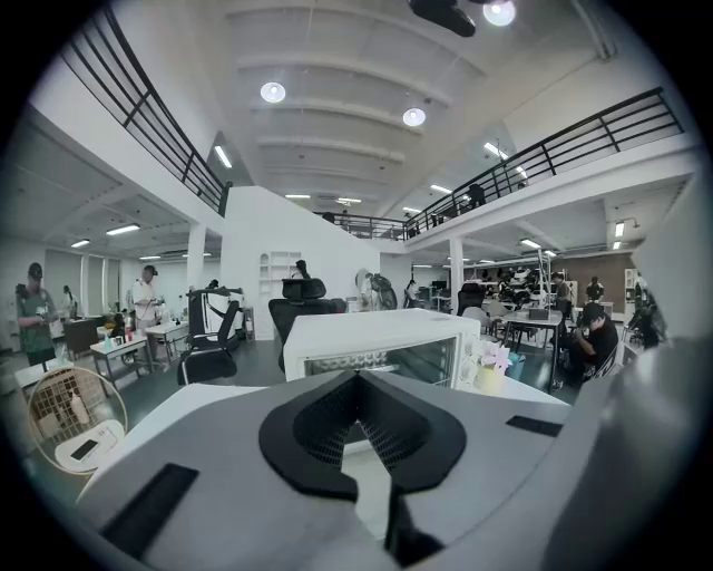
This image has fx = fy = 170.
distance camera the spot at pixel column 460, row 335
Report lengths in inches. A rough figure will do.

13

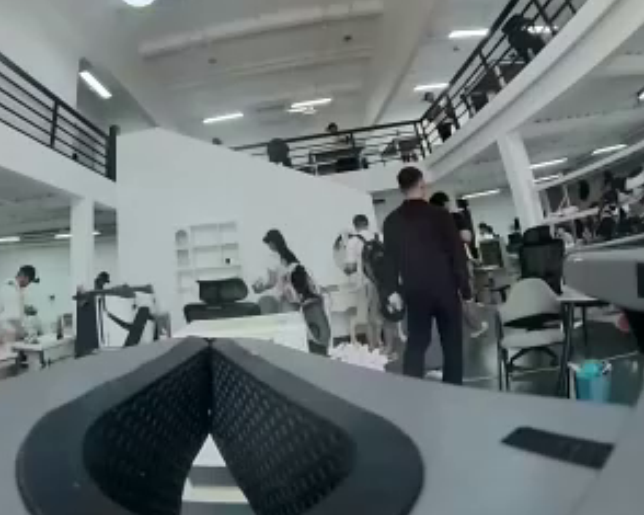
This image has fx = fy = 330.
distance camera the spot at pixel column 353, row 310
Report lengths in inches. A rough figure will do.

191

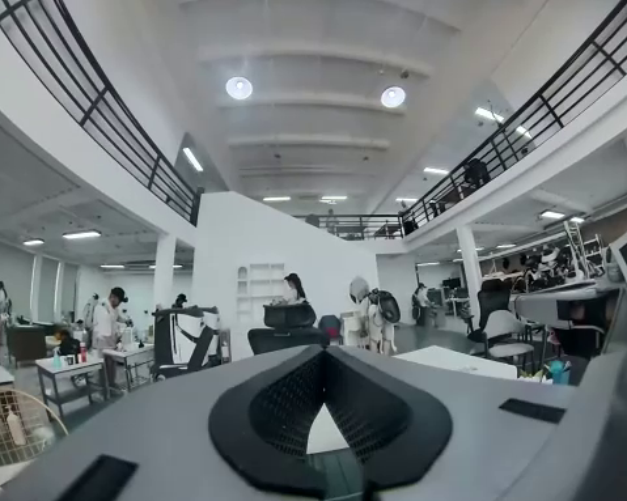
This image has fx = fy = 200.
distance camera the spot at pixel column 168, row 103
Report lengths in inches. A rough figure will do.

115

